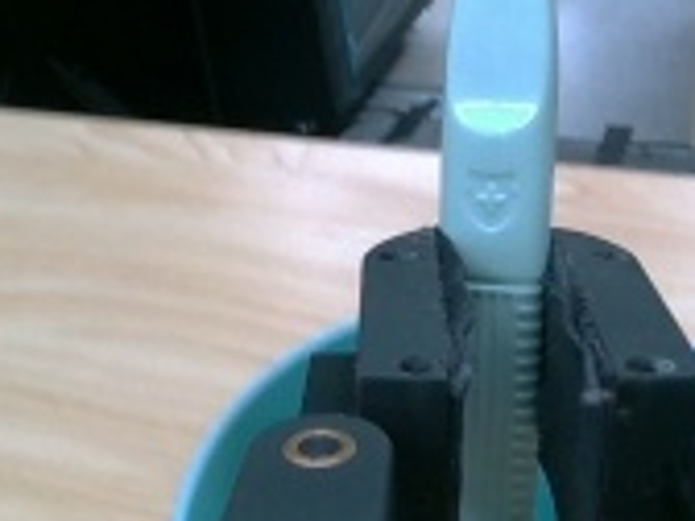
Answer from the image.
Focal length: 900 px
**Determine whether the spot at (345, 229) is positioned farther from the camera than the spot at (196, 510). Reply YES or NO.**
YES

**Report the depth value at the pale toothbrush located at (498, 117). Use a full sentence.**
From where the picture was taken, the pale toothbrush located at (498, 117) is about 9.5 centimeters away.

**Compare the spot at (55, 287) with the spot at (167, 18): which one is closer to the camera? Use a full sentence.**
Of the spot at (55, 287) and the spot at (167, 18), the lower depth value goes to the spot at (55, 287).

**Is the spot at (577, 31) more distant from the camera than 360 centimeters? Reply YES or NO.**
NO

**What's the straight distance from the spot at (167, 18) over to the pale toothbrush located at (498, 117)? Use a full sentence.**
Taking depth into account, the spot at (167, 18) and the pale toothbrush located at (498, 117) are 135.9 centimeters apart.

